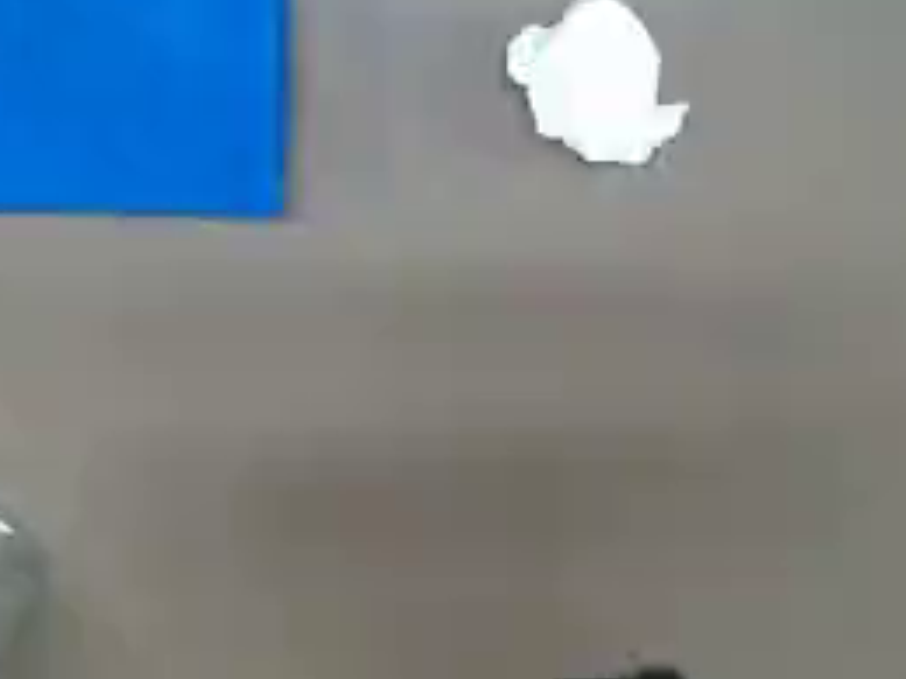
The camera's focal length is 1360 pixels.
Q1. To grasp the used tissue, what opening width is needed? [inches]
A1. 2.4

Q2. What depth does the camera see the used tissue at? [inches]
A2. 23.0

